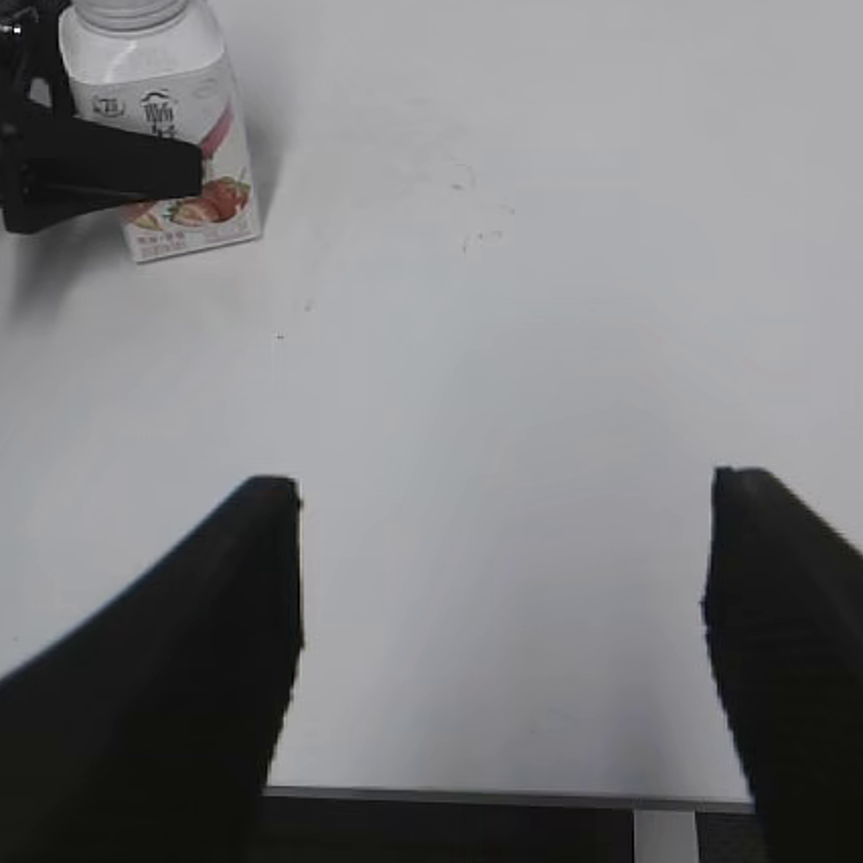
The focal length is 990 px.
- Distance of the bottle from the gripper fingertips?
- Estimated at 289 millimeters.
